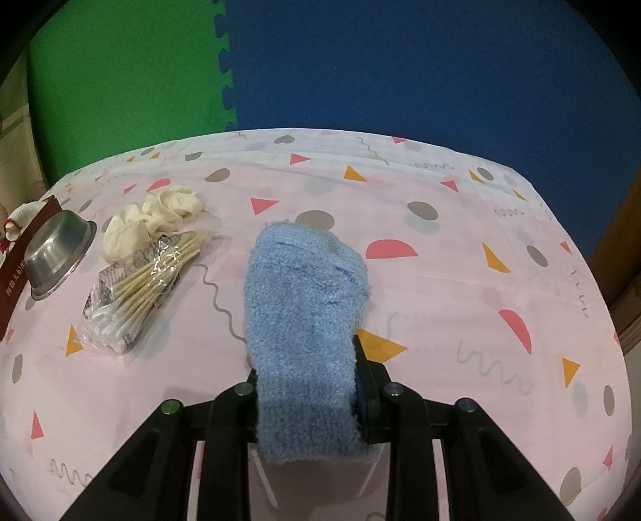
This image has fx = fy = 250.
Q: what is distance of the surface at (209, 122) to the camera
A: About 36.4 cm.
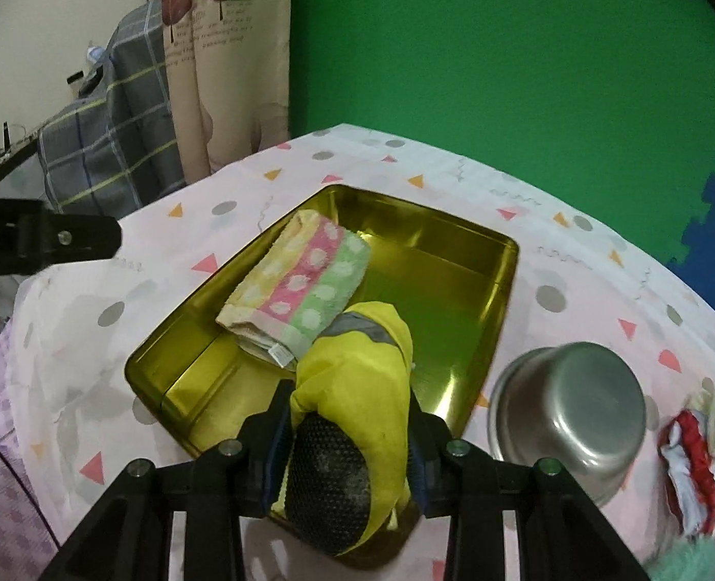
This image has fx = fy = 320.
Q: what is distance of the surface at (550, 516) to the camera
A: About 4.9 cm.
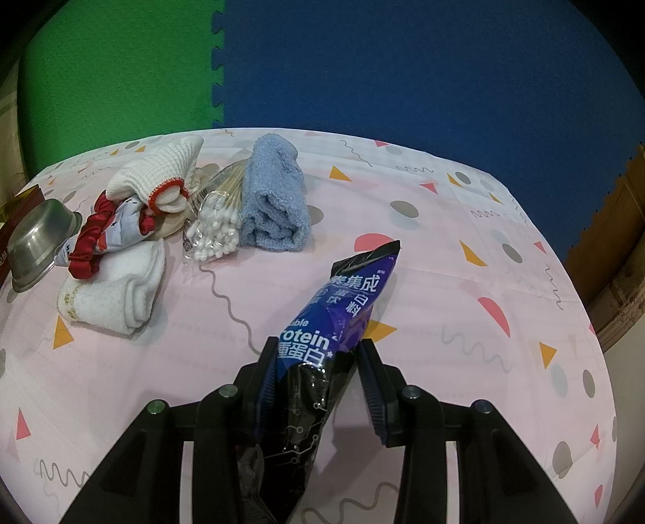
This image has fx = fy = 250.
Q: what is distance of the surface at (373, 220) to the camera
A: About 21.3 cm.
